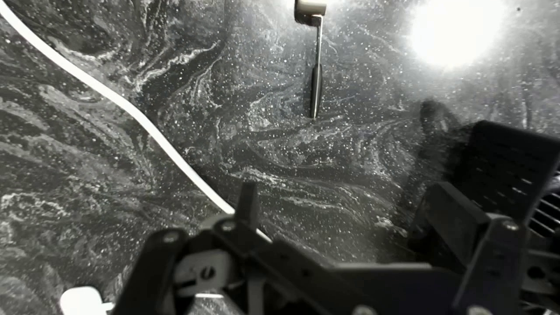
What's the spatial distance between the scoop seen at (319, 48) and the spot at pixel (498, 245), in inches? 10.0
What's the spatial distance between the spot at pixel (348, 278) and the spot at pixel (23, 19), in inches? 15.0
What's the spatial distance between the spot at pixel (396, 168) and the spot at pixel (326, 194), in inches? 3.2
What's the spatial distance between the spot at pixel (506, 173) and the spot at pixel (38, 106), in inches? 17.9
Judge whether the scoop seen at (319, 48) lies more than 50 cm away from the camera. nope
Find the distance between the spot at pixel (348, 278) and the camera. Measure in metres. 0.089
